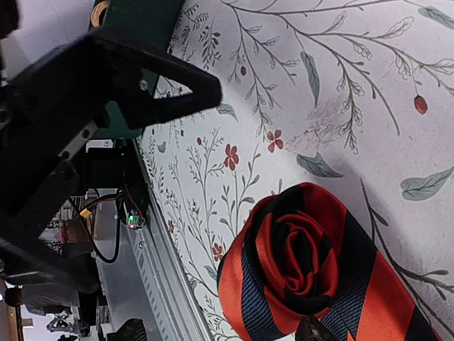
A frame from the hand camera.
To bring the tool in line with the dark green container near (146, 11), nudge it left.
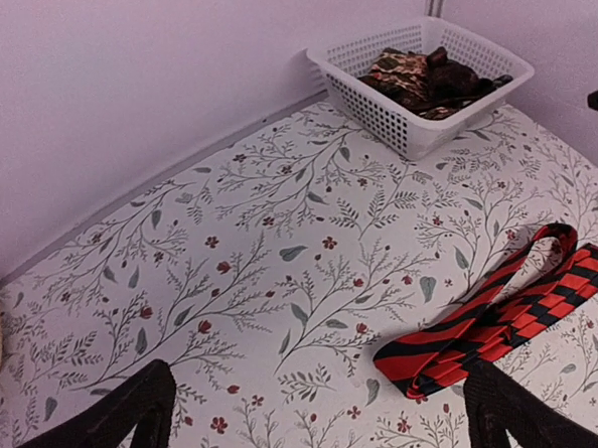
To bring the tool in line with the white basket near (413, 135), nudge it right.
